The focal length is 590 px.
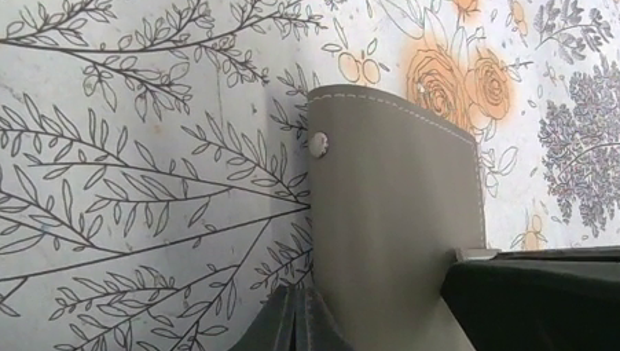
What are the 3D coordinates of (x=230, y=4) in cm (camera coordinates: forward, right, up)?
(15.7, -2.1, 4.4)

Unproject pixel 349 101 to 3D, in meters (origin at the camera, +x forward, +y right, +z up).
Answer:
(0.157, 0.010, 0.019)

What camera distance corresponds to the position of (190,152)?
140 mm

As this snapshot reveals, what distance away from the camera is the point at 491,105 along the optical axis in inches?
9.63

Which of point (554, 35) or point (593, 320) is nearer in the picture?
point (593, 320)

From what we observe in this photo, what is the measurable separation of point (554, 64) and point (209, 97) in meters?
0.210

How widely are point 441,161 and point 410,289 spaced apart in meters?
0.042

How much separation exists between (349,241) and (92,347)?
0.067 meters

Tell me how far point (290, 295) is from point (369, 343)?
30 mm

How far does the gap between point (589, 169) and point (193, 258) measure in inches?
9.43

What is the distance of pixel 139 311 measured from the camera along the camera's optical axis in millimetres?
123

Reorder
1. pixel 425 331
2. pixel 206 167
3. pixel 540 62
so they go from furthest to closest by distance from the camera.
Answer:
pixel 540 62 → pixel 425 331 → pixel 206 167

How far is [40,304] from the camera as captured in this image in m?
0.110

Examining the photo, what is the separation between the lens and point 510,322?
141mm

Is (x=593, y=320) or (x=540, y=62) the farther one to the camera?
(x=540, y=62)

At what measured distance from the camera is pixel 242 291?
143 mm

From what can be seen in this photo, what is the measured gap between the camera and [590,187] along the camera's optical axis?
30.1 centimetres

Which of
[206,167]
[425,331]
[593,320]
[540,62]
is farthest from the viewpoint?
[540,62]

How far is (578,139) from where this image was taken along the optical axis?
0.300 metres

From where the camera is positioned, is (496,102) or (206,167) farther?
(496,102)

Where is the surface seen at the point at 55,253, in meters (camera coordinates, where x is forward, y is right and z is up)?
(0.114, -0.050, -0.015)

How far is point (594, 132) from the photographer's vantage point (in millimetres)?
317

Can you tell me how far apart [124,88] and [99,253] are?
0.037m
